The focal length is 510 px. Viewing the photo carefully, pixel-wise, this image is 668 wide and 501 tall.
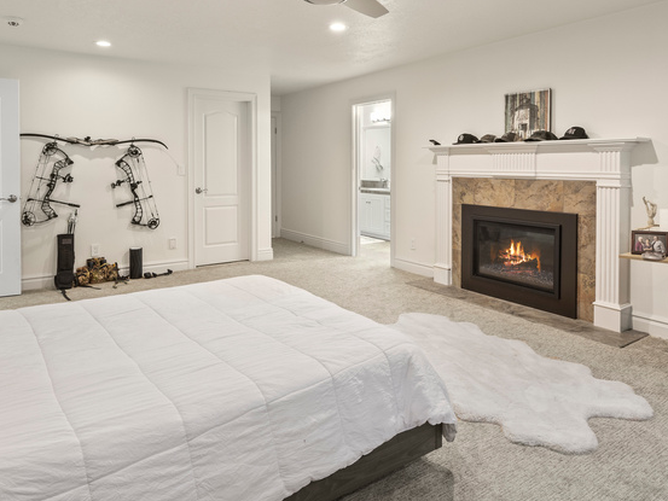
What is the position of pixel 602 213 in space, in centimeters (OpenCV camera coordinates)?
(209, -31, 391)

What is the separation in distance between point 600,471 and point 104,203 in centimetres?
512

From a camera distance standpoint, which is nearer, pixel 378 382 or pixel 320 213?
pixel 378 382

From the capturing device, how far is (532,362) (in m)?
3.27

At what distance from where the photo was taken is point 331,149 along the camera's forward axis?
712 centimetres

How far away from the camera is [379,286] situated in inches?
209

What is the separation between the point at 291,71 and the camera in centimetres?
613

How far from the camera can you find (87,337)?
2.16 m

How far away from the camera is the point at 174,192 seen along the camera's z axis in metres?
5.98

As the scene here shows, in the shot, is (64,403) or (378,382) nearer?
(64,403)

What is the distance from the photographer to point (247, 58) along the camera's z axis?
538 cm

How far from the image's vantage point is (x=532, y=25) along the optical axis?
4.07 meters

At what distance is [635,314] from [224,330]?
3280 millimetres

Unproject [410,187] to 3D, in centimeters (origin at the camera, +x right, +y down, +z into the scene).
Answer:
(90, -76, 593)

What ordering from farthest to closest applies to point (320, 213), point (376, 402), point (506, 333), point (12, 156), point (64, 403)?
point (320, 213), point (12, 156), point (506, 333), point (376, 402), point (64, 403)

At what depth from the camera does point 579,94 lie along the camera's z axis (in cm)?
407

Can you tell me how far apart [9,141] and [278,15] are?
9.25 feet

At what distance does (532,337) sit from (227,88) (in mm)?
4485

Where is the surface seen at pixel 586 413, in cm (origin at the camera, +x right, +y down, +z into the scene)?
(126, 80, 262)

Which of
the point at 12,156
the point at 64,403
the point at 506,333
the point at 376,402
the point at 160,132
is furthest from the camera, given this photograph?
the point at 160,132

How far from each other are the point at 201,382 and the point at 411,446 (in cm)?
93

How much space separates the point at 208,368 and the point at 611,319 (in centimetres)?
334

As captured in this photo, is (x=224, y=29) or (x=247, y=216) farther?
(x=247, y=216)
